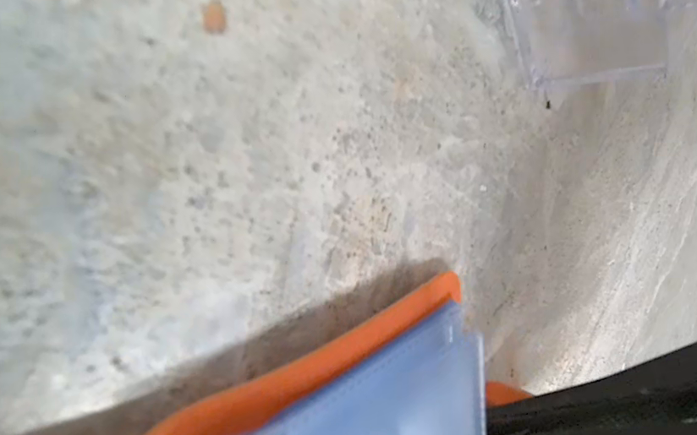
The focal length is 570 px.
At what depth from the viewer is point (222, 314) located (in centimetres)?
8.1

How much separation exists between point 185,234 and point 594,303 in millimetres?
176

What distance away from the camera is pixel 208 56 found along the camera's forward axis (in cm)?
7.6

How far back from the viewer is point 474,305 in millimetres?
135

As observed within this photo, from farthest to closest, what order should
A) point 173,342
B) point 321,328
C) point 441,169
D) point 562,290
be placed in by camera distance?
point 562,290 → point 441,169 → point 321,328 → point 173,342

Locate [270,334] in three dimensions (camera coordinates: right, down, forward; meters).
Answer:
(-0.012, 0.017, 0.088)

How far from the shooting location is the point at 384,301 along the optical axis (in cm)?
10.8

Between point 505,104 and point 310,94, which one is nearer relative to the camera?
point 310,94

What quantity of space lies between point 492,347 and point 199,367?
91 millimetres

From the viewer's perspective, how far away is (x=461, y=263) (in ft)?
0.421

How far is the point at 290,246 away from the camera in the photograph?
0.089 meters

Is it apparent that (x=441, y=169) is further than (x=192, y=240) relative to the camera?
Yes

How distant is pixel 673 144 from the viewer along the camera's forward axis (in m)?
0.261

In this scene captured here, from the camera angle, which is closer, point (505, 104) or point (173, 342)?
point (173, 342)

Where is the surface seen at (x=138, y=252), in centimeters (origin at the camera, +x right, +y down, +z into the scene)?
(-2.5, 0.5, 7.1)

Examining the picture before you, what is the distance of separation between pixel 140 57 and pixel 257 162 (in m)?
0.020

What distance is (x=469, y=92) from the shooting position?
122 millimetres

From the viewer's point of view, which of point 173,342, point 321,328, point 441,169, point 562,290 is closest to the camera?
point 173,342

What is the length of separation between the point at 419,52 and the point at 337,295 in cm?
4.4

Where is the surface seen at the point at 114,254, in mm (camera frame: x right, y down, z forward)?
(-27, 5, 69)

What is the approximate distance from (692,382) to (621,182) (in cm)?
11.6

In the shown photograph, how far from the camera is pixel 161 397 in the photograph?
0.245 ft

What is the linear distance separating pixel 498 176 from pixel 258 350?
0.077 meters
